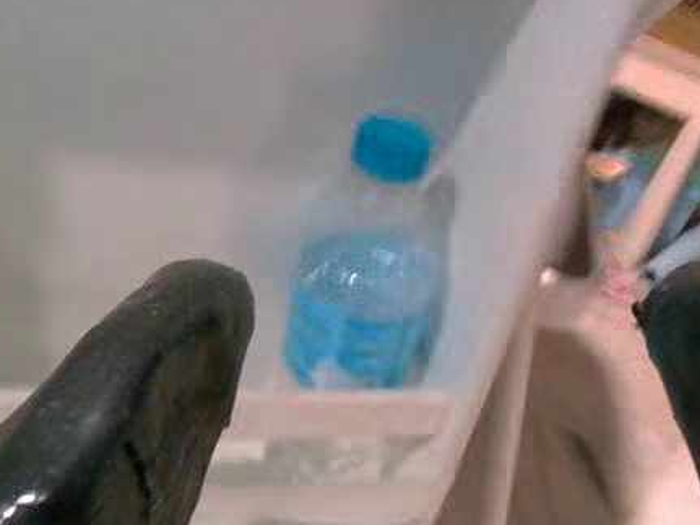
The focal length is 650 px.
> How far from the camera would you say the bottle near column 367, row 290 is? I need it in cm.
23.9 cm.
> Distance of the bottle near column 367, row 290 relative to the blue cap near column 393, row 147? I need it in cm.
5.3 cm.
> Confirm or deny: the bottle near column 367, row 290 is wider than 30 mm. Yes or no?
Yes.
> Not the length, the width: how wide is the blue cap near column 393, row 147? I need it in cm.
2.6 cm.
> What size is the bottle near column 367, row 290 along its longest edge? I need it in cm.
10.4 cm.
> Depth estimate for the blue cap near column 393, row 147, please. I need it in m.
0.221 m.
